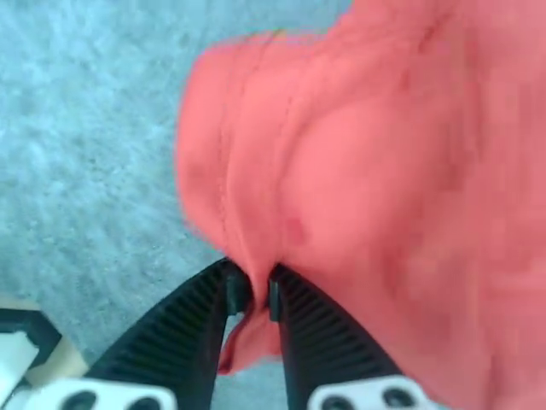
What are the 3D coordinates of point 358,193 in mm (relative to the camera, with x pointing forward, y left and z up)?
(117, -24, 4)

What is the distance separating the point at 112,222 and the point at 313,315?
68 millimetres

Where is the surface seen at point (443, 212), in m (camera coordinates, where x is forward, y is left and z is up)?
(0.121, -0.051, -0.002)

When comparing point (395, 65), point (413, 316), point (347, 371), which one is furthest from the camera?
point (413, 316)

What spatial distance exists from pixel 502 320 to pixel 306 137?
3.77 inches

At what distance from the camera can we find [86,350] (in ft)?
0.45

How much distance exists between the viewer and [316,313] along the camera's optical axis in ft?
0.33

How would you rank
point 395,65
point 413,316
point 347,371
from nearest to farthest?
point 347,371 → point 395,65 → point 413,316

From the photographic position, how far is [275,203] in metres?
0.12

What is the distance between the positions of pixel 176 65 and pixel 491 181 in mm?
98

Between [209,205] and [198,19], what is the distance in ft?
0.17

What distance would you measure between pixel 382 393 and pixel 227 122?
75mm

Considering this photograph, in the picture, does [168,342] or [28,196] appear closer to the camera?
[168,342]

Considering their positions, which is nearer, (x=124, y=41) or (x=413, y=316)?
(x=124, y=41)

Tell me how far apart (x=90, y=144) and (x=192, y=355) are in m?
0.07

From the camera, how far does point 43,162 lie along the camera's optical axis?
11.0 cm

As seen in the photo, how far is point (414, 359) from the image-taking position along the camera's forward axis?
0.466 ft

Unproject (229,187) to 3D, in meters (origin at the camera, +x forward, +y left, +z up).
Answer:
(0.113, 0.015, 0.005)

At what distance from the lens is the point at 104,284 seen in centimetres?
12.8

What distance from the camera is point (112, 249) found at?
0.404 feet

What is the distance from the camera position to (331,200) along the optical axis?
117mm

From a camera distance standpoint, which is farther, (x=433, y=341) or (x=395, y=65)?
(x=433, y=341)

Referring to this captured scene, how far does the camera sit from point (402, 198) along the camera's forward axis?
118 mm
